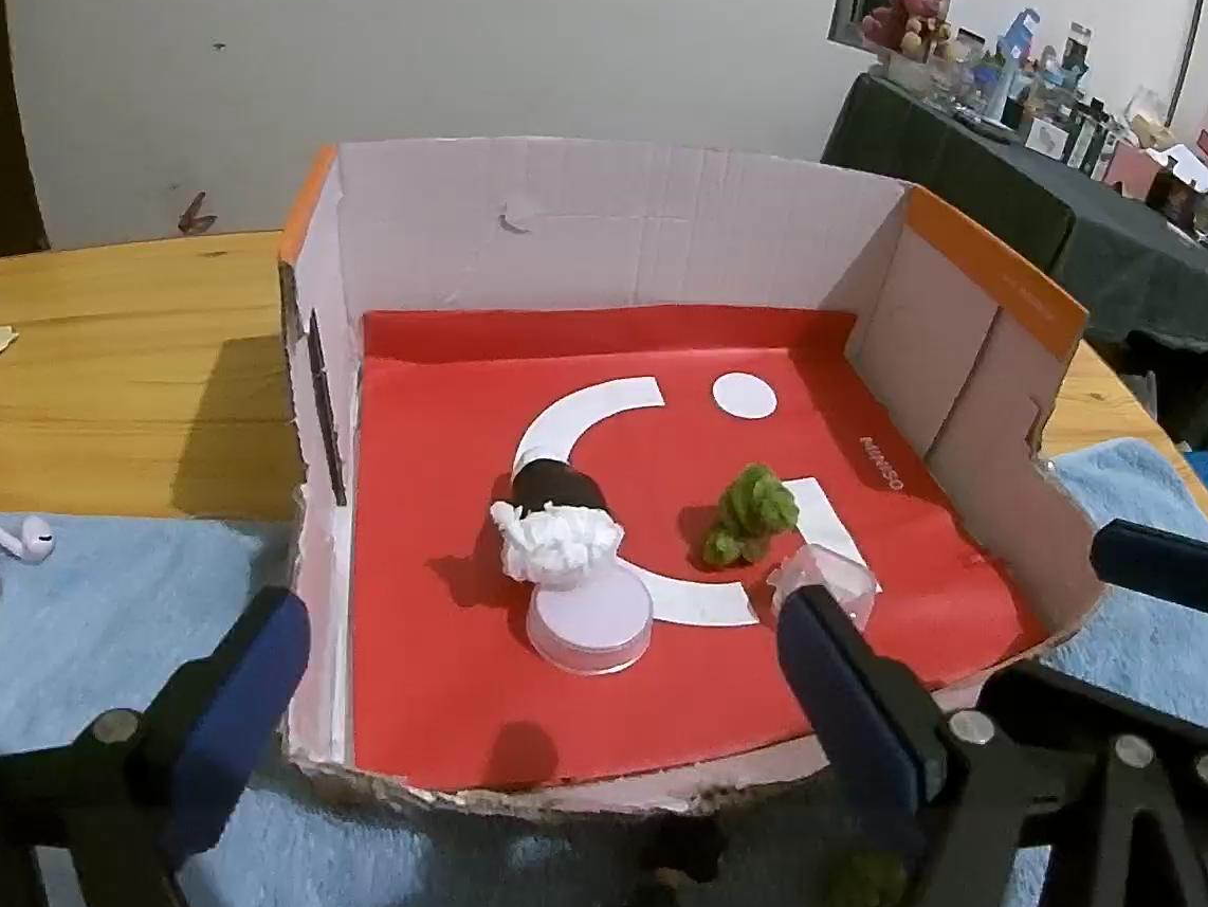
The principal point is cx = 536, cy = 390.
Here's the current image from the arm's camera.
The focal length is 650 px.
Q: Taking the camera as the origin, where is the green fuzzy toy? Express it as x, y, z in centimetres along x forward, y right, z up.
A: 21.9, 7.2, -3.4
